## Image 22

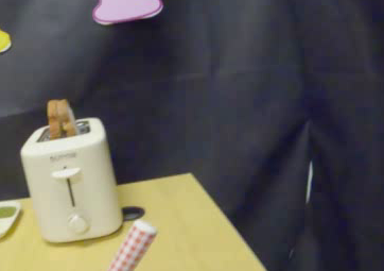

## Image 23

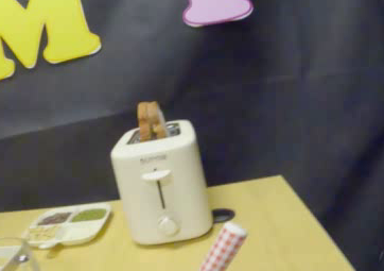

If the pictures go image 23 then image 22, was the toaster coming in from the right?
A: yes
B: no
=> A
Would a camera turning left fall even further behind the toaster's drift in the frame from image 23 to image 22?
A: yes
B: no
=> B
